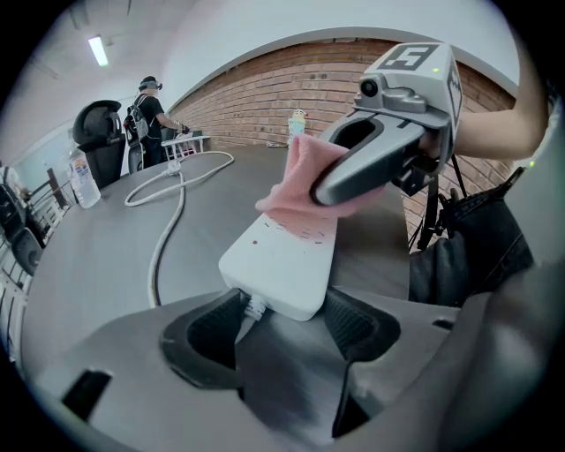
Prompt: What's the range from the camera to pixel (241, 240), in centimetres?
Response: It's 11.4 cm away.

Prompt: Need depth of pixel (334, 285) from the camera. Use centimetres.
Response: About 11.9 cm from the camera.

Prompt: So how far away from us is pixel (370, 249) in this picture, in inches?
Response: Pixel (370, 249) sits about 6.2 in away.

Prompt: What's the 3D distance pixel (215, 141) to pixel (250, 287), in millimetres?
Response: Best guess: 1900 mm.

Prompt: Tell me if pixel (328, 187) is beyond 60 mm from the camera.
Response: yep

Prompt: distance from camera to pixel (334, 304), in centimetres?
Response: About 7.2 cm.

